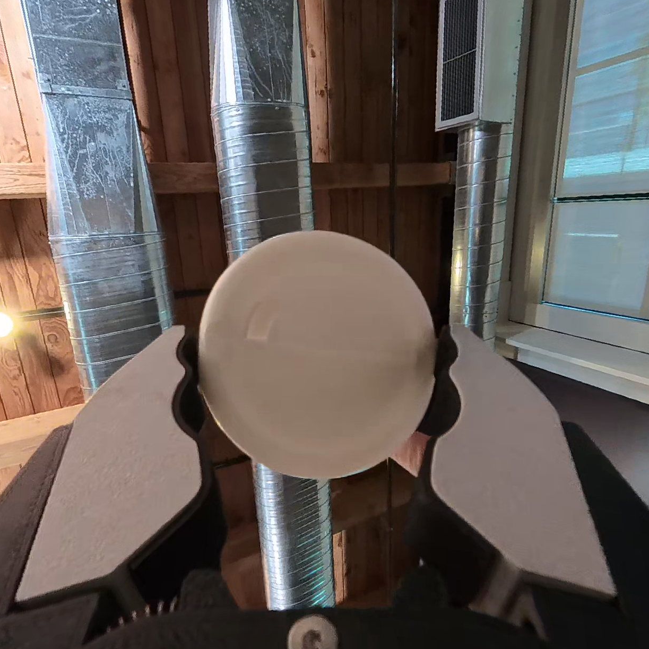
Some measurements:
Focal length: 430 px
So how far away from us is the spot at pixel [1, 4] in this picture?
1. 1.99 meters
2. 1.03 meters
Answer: 1.
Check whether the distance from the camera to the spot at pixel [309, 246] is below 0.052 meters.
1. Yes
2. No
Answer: 2.
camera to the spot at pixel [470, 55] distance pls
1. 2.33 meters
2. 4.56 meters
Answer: 1.
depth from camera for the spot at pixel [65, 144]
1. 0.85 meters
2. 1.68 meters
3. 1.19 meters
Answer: 2.
